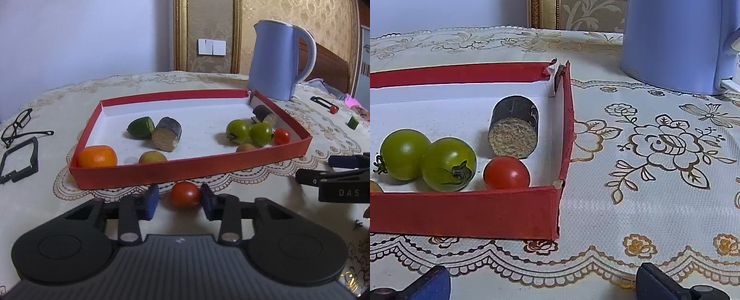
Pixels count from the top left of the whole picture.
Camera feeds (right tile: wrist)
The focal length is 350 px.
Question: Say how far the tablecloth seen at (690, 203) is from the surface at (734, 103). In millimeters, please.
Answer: 209

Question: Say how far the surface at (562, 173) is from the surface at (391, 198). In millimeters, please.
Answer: 86

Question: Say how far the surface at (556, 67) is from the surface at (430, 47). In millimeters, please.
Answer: 278

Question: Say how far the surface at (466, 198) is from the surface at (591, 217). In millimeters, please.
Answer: 73

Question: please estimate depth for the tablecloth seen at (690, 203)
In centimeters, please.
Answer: 20.6

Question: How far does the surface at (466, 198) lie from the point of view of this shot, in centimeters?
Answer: 16.1

